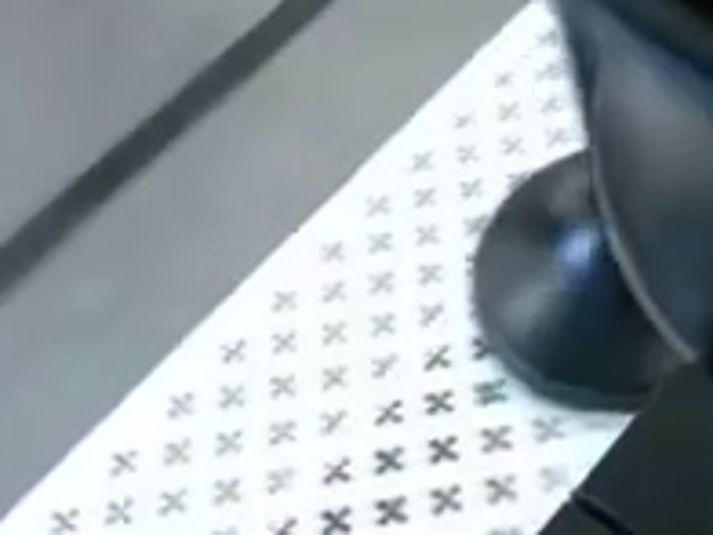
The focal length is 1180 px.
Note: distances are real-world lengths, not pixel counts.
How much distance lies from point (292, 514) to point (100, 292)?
4.708ft

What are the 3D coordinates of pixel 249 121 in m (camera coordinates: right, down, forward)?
(-0.142, -0.209, 1.761)

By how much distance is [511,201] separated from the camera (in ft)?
0.892

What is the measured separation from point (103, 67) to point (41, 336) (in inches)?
18.97

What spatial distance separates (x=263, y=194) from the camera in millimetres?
1671

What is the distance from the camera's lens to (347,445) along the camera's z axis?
25.8 cm

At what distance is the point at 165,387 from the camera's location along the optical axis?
0.281 metres

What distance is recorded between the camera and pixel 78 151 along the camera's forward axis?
1822 millimetres

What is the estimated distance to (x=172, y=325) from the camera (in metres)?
1.584

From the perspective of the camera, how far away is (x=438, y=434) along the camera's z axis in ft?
0.827

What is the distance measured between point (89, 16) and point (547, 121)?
5.916 feet

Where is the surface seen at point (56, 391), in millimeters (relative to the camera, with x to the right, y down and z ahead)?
(-348, 148, 1577)

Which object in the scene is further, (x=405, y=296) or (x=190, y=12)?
(x=190, y=12)

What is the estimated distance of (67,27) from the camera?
2.003 m

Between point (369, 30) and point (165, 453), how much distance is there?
159.0 cm

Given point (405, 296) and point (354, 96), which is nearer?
point (405, 296)

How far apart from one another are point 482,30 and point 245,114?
0.360 metres

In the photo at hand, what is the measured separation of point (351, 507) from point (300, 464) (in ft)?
0.056

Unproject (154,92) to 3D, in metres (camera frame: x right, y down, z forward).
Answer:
(-0.284, -0.260, 1.854)

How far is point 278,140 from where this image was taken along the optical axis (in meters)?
1.725
